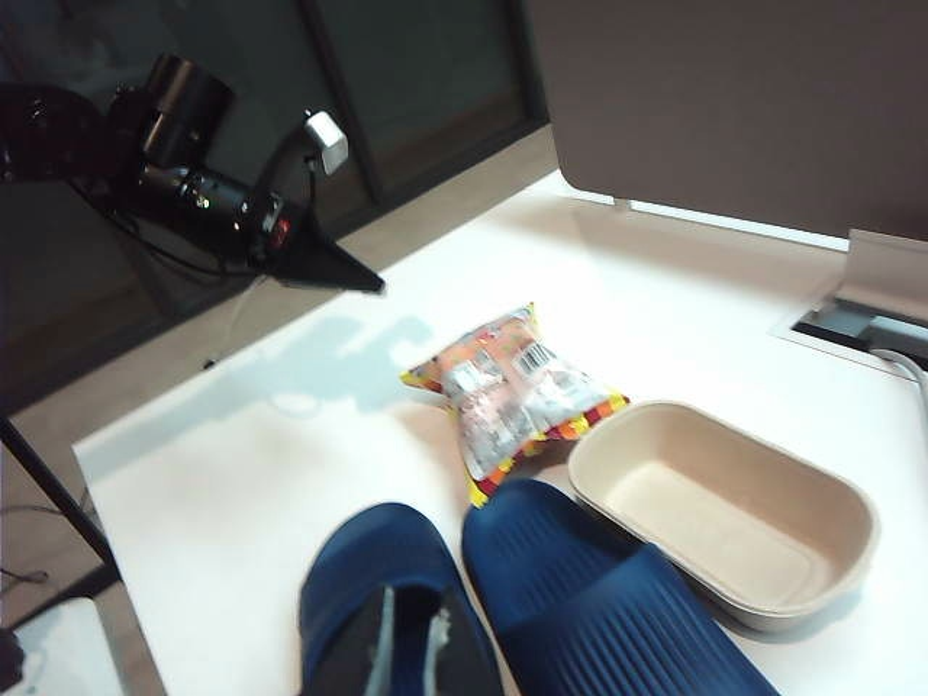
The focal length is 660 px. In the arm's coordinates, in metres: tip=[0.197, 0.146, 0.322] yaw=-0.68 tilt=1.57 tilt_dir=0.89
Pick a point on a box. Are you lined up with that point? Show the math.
Box: at (727, 509)
Spot straight below the gripper: below the image
Error right in the image ≈ 0.107 m
Error up in the image ≈ 0.269 m
Image right, in the arm's axes = (cos(yaw), sin(yaw)) = (cos(-0.68), sin(-0.68)) = (0.778, -0.629)
Image up, in the arm's axes = (-sin(yaw), cos(yaw)) = (0.629, 0.778)
Move = error right × image right + error up × image up = 0.107 × (0.778, -0.629) + 0.269 × (0.629, 0.778) = (0.252, 0.142) m
New position = tip + move = (0.197, 0.146) + (0.252, 0.142) = (0.449, 0.288) m
Length of the move = √(0.252² + 0.142²) = 0.289 m
Lined up (within 0.02 m)? 0.289 ≥ 0.02, so no
